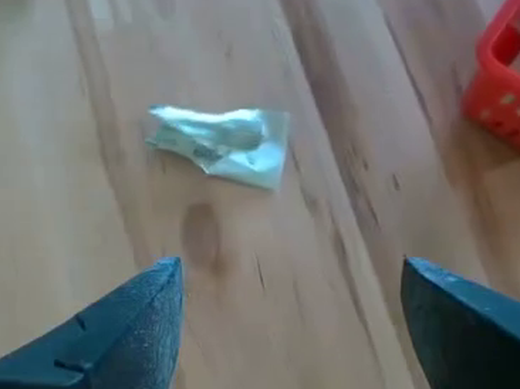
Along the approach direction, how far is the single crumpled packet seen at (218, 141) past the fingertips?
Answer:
10.4 centimetres
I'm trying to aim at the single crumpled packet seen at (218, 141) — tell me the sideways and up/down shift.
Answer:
left by 2.8 centimetres, up by 0.7 centimetres
